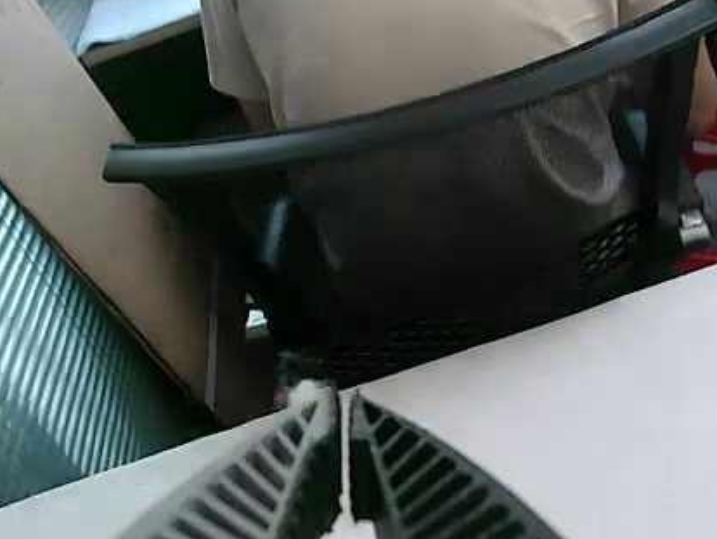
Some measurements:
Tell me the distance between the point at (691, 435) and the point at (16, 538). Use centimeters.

48.3

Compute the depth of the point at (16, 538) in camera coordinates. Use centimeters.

59.5

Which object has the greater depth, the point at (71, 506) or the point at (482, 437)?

point at (71, 506)

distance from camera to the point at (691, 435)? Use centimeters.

46.8

